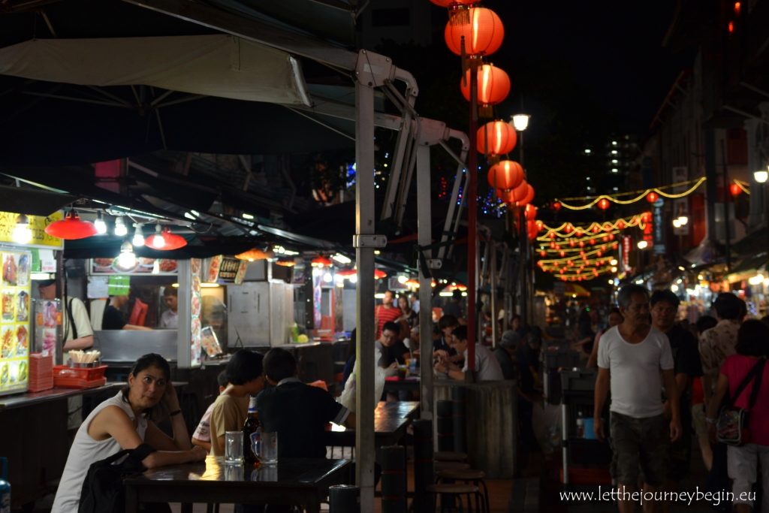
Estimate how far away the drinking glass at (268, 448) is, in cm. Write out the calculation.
Edge pixels: (269, 432), (269, 463)
Physical size ≈ 20.3 cm
Size in the image = 463 - 432 = 31 px
Focal length ≈ 920 px
Depth = focal length × physical size / size in the image = 920 × 20.3 / 31 = 602.5 cm
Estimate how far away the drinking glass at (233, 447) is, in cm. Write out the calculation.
Edge pixels: (234, 431), (233, 463)
Physical size ≈ 21.3 cm
Size in the image = √((234 - 233)² + (463 - 431)²) = 32 px
Depth = focal length × physical size / size in the image = 920 × 21.3 / 32 = 612.4 cm
